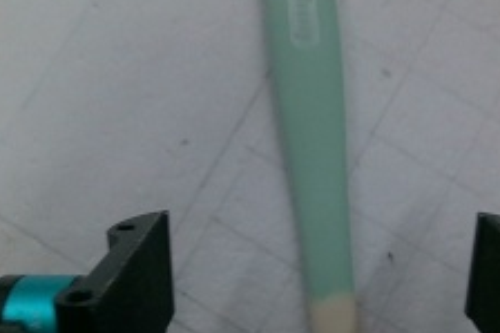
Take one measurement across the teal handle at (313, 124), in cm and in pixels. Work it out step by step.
True size ≈ 1.6 cm
Endpoints: (281, 127), (343, 122)
Size in pixels = sqrt((343 - 281)^2 + (127 - 122)^2) = 62 px
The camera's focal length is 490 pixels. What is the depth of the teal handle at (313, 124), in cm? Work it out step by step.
Depth = focal length * true size / size in pixels = 490 * 1.6 / 62 = 12.6 cm
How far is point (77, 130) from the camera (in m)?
0.12
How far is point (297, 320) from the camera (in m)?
0.12
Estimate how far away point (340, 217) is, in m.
0.12
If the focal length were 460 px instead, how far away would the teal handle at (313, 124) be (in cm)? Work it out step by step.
Depth = focal length * true size / size in pixels = 460 * 1.6 / 62 = 11.9 cm
